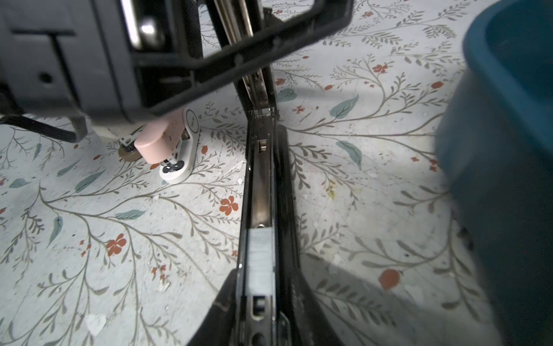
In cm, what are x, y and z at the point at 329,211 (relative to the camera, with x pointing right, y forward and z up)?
(4.0, 12.2, -2.5)

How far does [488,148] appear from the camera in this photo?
74 millimetres

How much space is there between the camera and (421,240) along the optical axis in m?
0.103

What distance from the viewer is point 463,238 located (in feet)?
0.324

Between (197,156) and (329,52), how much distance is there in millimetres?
180

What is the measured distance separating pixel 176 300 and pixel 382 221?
0.128 metres

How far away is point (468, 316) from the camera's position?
8.4cm

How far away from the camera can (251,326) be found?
7.7cm

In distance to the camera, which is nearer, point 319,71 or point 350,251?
point 350,251

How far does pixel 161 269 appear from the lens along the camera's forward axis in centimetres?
12.6

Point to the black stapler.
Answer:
[263, 179]

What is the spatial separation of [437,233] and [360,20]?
0.251 meters

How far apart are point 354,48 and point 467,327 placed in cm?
22.7

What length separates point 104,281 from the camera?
0.426 feet

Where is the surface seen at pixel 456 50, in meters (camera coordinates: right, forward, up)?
(0.172, 0.175, 0.099)

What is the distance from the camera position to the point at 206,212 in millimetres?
141

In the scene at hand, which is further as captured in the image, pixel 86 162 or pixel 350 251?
pixel 86 162

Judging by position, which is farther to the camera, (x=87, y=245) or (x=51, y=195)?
(x=51, y=195)
